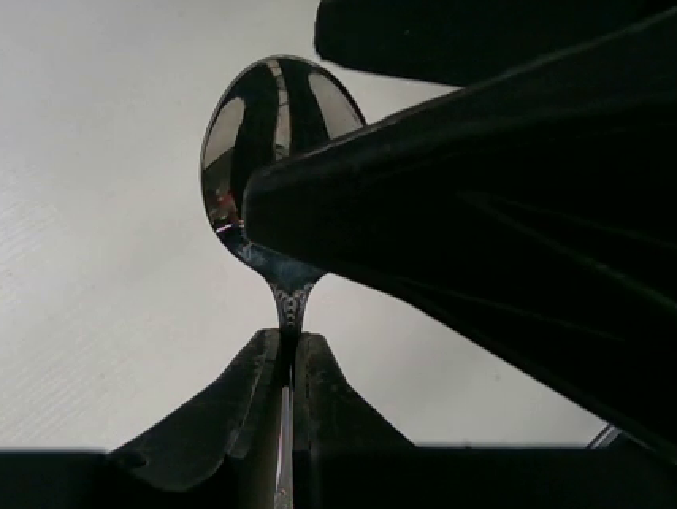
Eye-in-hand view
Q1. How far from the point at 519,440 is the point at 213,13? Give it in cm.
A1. 37.4

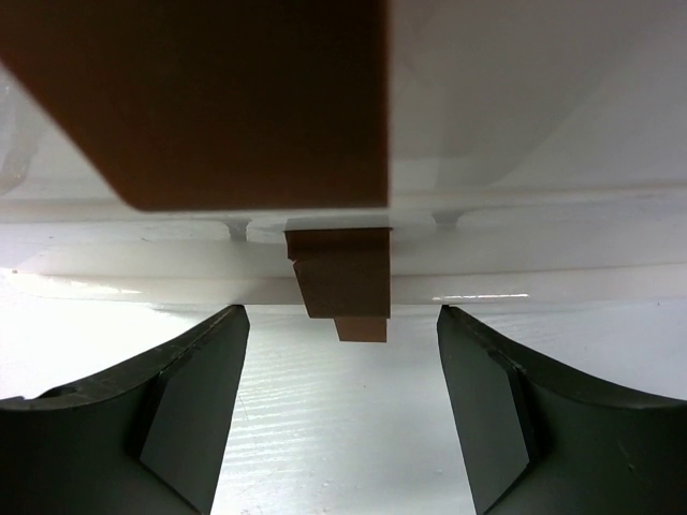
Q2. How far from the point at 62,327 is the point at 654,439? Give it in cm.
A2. 25.8

